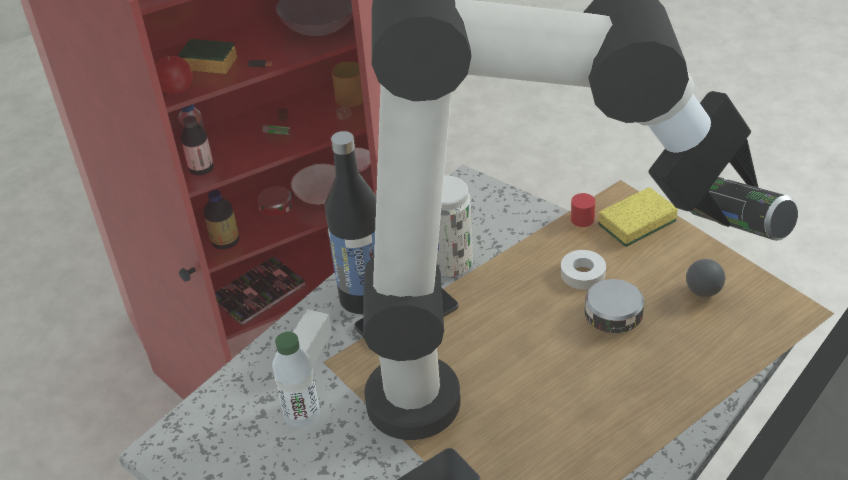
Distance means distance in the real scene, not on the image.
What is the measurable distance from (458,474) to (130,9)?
2.910 ft

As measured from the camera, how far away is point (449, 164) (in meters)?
3.284

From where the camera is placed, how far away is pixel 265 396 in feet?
5.126

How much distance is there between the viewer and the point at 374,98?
224.0 centimetres

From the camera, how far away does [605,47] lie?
1.119 metres

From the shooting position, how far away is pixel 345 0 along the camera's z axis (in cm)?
255.5

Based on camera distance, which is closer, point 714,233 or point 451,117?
point 714,233

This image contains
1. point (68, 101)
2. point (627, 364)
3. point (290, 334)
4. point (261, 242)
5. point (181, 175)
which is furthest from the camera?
point (261, 242)

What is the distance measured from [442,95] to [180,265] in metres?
1.178

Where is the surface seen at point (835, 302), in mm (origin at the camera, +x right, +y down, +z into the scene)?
(1026, 156, 2771)

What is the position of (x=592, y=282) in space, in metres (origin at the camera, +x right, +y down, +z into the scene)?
(0.254, 0.064, 1.674)

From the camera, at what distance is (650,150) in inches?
128.90

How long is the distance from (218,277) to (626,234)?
1508 mm

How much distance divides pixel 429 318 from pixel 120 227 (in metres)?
1.188

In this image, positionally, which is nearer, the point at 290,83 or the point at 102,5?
the point at 102,5

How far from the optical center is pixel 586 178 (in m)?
3.195

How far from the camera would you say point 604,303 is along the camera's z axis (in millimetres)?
1608
